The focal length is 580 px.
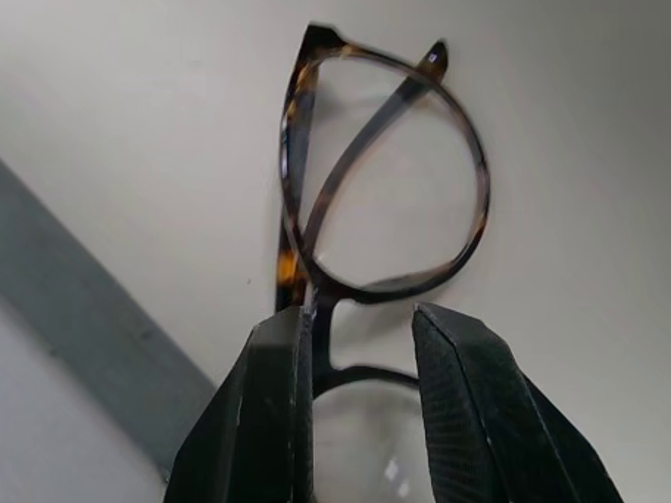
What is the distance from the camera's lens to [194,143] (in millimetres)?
138

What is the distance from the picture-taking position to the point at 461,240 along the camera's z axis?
0.125 meters

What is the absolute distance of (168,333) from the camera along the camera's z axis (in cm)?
13.6

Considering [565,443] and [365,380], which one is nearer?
[565,443]

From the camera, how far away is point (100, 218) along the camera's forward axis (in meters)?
0.142

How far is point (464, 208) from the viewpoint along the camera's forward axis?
0.409ft

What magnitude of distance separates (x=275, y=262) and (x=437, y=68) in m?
0.056

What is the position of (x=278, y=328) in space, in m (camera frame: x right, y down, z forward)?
(-0.008, 0.012, 0.086)

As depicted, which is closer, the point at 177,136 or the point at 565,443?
the point at 565,443

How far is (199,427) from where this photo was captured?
6.8 centimetres

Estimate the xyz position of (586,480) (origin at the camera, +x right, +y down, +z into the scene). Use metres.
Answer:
(0.028, 0.025, 0.064)

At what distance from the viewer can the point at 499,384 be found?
0.241ft

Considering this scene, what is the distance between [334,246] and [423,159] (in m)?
0.027

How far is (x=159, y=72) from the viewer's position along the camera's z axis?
0.462ft

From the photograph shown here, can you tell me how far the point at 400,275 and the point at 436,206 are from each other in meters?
0.017

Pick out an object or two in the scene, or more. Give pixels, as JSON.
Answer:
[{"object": "glasses", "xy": [381, 177]}]

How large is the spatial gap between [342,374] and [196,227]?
0.160 feet
